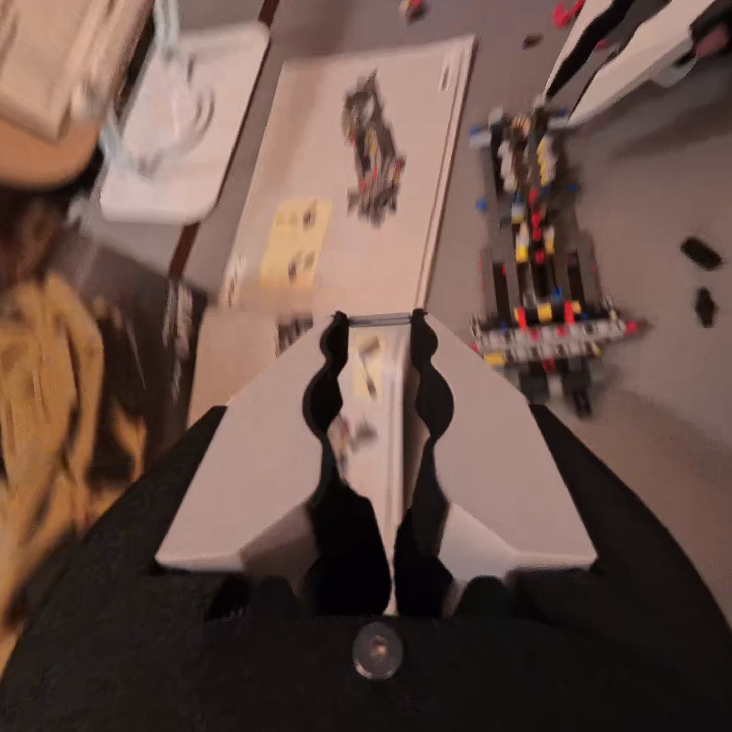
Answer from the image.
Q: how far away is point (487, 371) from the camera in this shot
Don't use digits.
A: one hundred five millimetres
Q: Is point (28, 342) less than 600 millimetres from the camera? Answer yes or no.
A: yes
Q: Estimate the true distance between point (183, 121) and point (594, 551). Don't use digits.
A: five hundred twenty-eight millimetres
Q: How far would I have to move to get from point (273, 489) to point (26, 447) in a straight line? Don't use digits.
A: two hundred fifty-four millimetres
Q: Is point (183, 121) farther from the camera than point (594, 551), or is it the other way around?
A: point (183, 121)
